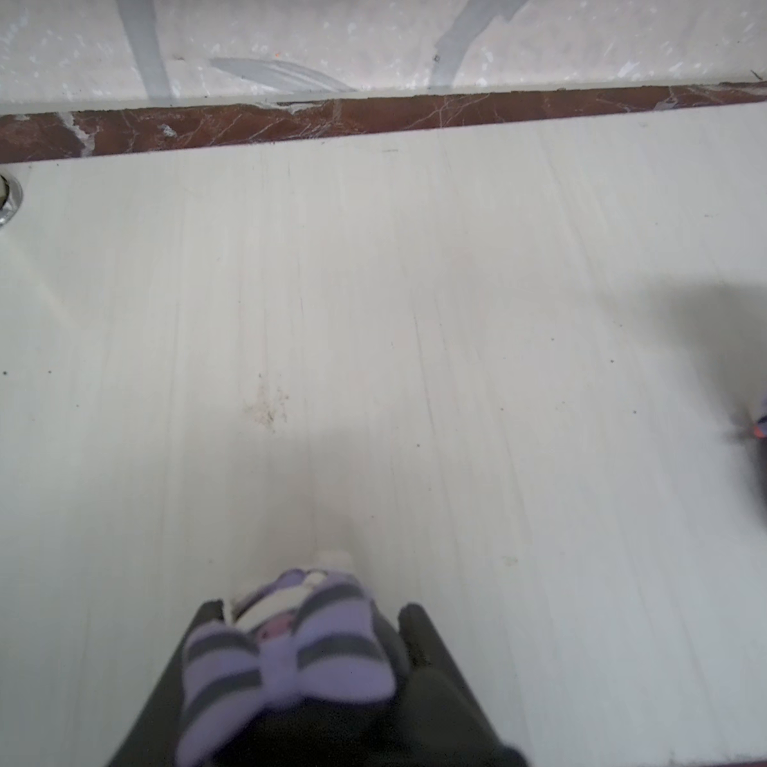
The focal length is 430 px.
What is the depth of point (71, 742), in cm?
10.1
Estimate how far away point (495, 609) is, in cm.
11.0
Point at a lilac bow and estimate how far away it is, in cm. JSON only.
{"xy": [325, 661], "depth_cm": 5.8}
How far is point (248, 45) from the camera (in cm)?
29.1
